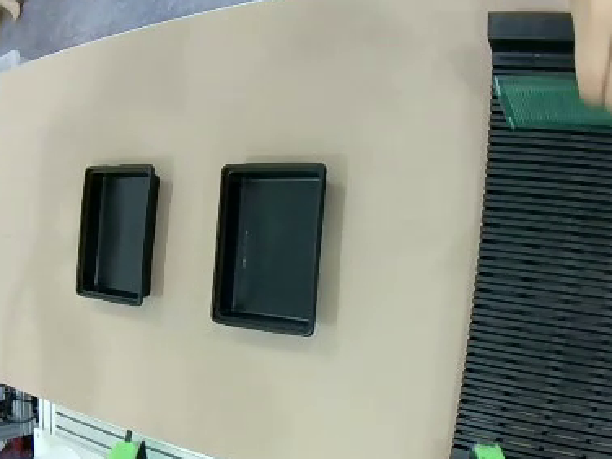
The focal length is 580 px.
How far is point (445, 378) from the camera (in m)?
0.59
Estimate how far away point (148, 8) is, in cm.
192.7
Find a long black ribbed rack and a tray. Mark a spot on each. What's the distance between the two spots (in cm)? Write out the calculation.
Long black ribbed rack: at (575, 207), depth ≈ 49.3 cm
Tray: at (271, 204), depth ≈ 68.3 cm
Difference in the image plane ≈ 28.9 cm
Depth difference = 68.3 - 49.3 = 19.0 cm
Total distance = √(difference in the image plane² + depth difference²) = √(28.9² + 19.0²) = 34.6 cm
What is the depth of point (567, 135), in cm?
49.2
